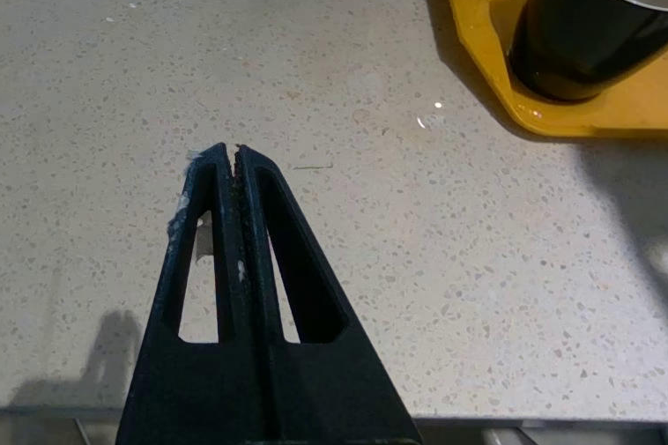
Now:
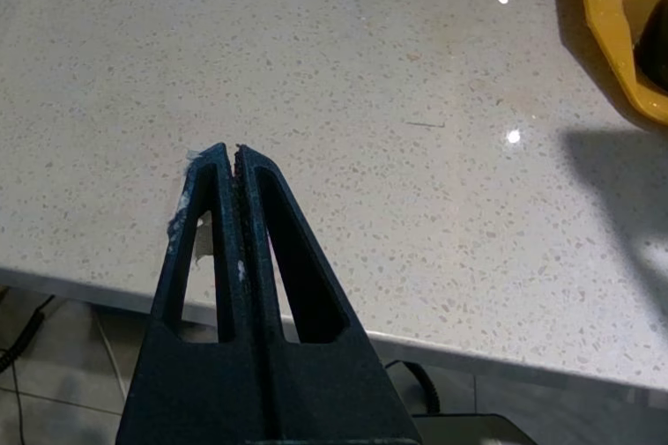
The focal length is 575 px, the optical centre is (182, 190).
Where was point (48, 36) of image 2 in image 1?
out of view
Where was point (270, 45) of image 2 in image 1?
[144, 102]
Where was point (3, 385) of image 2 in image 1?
out of view
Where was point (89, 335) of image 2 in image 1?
hidden
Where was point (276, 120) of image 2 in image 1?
[158, 185]
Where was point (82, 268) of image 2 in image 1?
out of view
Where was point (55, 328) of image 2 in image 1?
hidden
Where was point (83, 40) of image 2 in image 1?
out of view
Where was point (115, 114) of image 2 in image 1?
out of view
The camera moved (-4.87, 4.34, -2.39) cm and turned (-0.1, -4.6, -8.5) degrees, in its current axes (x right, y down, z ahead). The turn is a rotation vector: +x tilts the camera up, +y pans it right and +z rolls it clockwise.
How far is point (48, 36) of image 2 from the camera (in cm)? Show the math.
Same point in image 1: out of view, so can't triangulate
Depth ≈ 42.3 cm
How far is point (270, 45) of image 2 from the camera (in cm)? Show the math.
Same point in image 1: (144, 102)
Lens distortion: small
Without the rotation = (144, 102) rotated by (0.1, 4.6, 8.5) degrees = (204, 100)
Shift in x = 204 - 270 = -66 px
Pixels from centre = 204 - 182 = 22 px
Depth = (focal length * move right - pixels from centre * move ahead) / shift = (575 * (-4.87) - 22 * (-2.39)) / (-66) = (-2800.25 - (-52.58)) / (-66) = -2747.67 / (-66) = 41.6 cm
